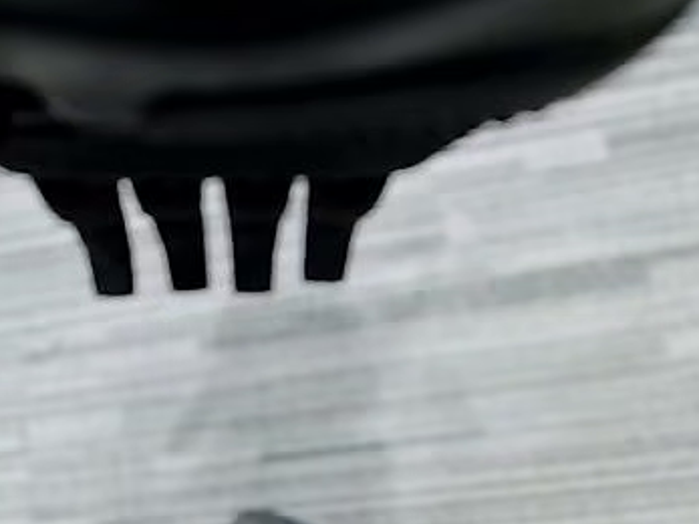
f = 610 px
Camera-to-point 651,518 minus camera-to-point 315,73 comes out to 53 cm.
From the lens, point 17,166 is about 7 cm away.
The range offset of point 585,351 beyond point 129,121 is 56 cm.
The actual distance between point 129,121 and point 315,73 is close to 2 cm.
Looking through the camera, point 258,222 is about 13 cm away.
